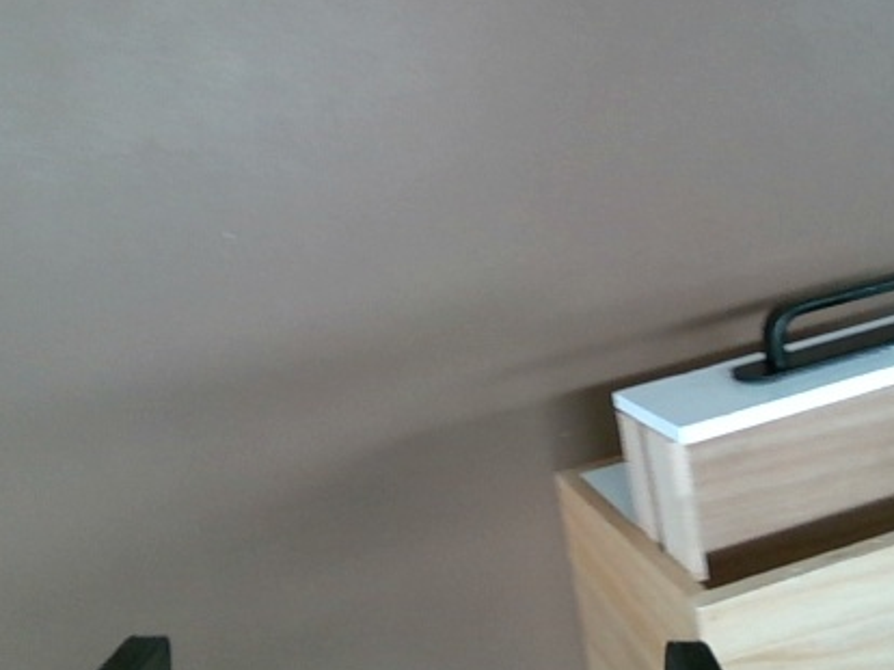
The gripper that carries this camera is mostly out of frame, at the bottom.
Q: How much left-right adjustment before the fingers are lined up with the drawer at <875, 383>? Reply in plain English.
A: The side offset from the fingertips to the drawer at <875, 383> works out to 0.207 m to the right.
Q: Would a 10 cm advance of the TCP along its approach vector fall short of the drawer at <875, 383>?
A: yes
